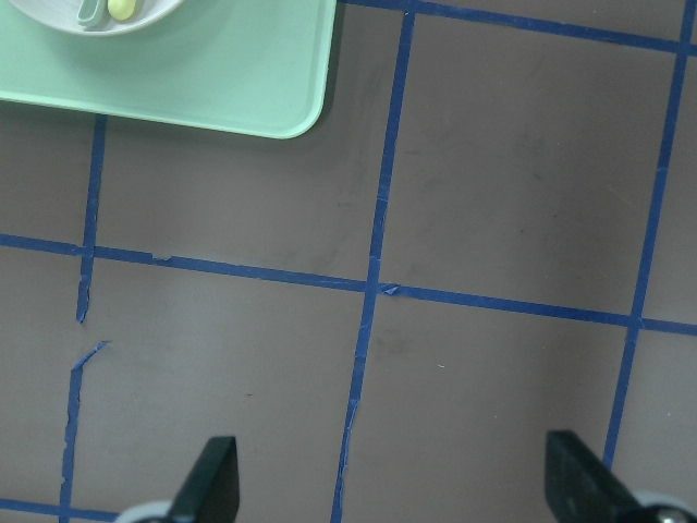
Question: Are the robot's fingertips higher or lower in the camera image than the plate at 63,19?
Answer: lower

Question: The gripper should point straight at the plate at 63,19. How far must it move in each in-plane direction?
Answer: 25.0 centimeters to the left, 23.0 centimeters up

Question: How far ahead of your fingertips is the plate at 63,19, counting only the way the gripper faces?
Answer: 27.5 centimeters

